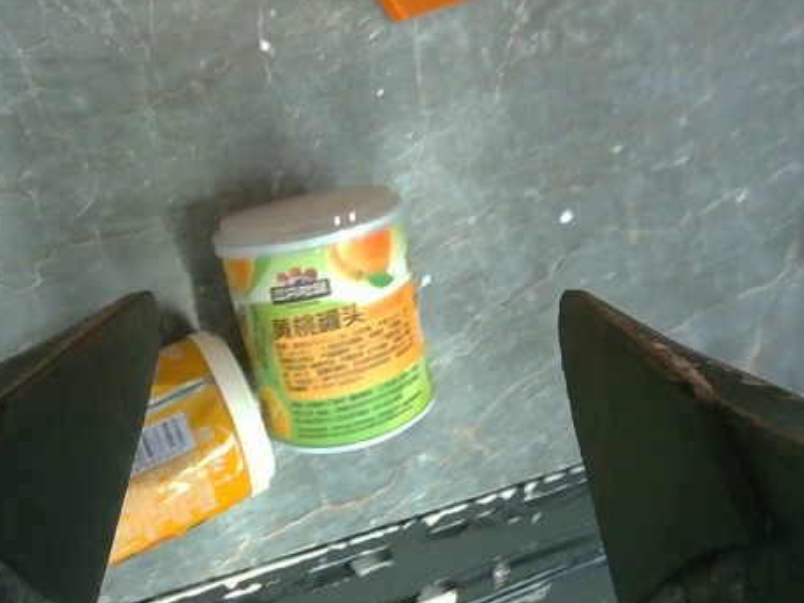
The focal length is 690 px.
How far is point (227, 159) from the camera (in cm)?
29.6
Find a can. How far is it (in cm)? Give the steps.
Position in the image: (314, 264)
Endpoints: (301, 196), (351, 449)
Apparent size = sqrt((351 - 301)**2 + (449 - 196)**2) = 258 px
True size ~ 9.8 cm
Distance from the camera = focal length * true size / apparent size = 690 * 9.8 / 258 = 26.2 cm
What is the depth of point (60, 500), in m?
0.10
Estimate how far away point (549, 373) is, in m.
0.39
